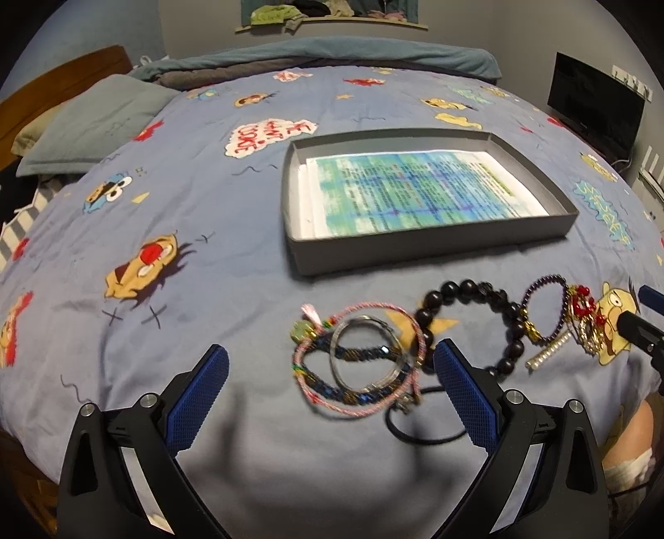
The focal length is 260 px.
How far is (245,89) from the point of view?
63.0 centimetres

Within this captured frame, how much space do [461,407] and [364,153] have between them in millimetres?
303

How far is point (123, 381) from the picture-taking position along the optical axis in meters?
0.133

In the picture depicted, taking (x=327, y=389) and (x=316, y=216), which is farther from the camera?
(x=316, y=216)

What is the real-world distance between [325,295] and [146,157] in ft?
1.541

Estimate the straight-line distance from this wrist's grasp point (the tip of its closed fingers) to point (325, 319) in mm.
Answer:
37

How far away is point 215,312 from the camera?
167mm

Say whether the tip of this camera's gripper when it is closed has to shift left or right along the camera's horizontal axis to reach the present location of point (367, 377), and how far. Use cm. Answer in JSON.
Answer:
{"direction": "right", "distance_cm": 2.2}

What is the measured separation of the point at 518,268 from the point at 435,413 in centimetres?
14.1

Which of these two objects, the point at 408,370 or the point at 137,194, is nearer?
the point at 408,370

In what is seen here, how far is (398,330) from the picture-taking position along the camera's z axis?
0.162 metres

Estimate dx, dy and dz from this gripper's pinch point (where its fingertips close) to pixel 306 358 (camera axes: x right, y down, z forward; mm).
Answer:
(-16, 18, 24)

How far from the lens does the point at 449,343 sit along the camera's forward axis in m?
0.101

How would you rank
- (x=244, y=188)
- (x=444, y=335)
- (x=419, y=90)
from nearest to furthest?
(x=444, y=335) → (x=244, y=188) → (x=419, y=90)

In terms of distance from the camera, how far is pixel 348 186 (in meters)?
0.258

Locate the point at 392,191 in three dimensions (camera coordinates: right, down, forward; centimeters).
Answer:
(6.3, -8.5, 25.0)

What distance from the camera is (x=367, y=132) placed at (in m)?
0.283

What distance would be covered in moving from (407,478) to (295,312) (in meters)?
0.132

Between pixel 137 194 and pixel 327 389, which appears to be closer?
pixel 327 389

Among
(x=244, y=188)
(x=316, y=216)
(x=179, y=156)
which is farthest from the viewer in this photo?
(x=179, y=156)

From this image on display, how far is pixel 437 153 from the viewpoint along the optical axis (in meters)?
0.300

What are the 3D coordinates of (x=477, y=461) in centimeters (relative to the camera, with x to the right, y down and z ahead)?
(9.2, 11.9, 10.9)

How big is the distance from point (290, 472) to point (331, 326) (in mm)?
96

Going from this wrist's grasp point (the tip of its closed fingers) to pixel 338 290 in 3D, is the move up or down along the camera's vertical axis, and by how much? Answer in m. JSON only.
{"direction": "up", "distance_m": 0.023}

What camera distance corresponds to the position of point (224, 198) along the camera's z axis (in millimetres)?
263

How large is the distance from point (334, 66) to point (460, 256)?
1.114 m

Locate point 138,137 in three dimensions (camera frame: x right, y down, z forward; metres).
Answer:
(-0.495, -0.351, 0.442)
